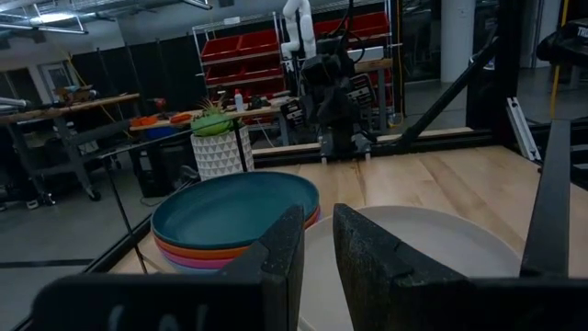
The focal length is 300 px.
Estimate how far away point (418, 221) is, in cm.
32.5
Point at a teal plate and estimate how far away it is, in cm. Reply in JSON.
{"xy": [219, 214], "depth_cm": 40.3}
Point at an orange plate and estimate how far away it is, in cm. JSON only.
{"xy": [215, 254], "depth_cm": 28.5}
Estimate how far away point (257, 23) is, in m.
4.496
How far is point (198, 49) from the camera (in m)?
4.479
